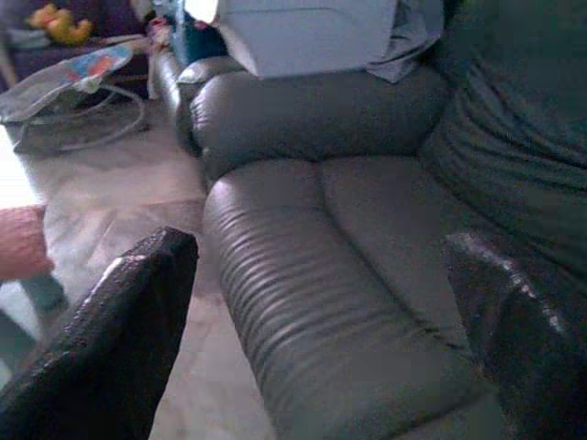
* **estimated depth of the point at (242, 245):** 60 cm
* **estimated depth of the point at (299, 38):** 77 cm
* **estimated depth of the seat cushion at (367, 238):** 61 cm
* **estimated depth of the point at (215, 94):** 77 cm
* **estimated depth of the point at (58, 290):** 101 cm
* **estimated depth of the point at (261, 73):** 78 cm
